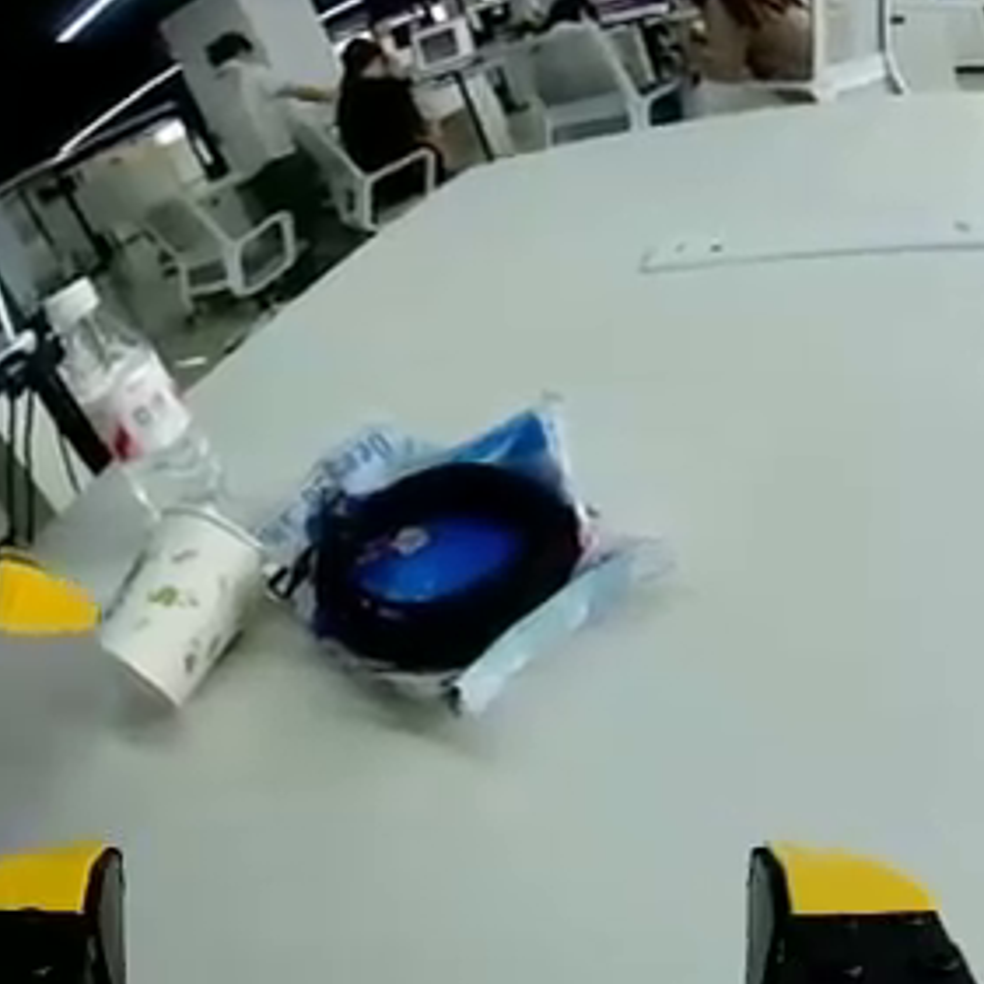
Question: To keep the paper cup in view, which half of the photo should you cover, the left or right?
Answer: right

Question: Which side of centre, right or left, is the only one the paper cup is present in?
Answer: left

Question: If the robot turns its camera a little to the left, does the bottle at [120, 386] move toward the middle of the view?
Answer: yes

